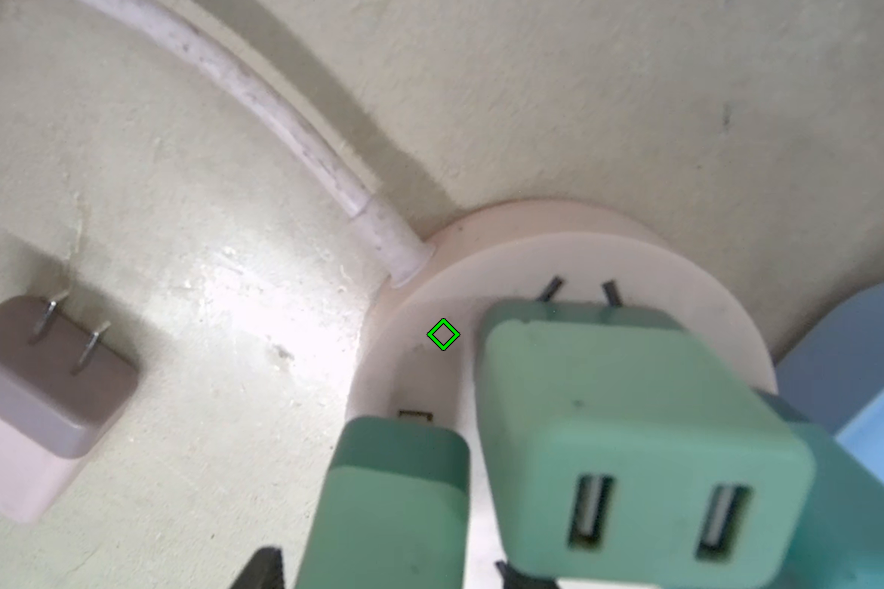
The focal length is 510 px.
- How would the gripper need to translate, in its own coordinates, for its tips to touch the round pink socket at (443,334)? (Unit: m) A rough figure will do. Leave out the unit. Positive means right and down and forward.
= [0.01, -0.03, 0.03]
